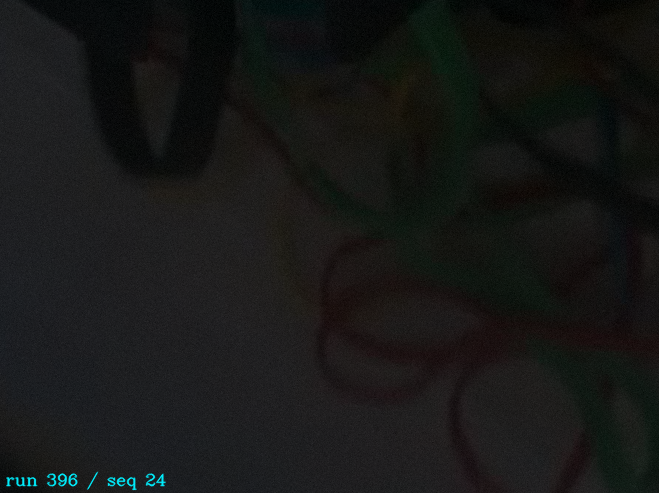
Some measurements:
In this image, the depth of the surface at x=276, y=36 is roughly 18.5cm.
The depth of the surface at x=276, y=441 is 20.9cm.
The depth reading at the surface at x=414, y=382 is 20.1cm.
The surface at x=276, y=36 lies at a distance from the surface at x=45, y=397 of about 9.5cm.
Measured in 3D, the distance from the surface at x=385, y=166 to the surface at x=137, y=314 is 6.3cm.
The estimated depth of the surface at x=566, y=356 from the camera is 19.4cm.
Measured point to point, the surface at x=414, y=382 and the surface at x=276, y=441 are 3.3cm apart.
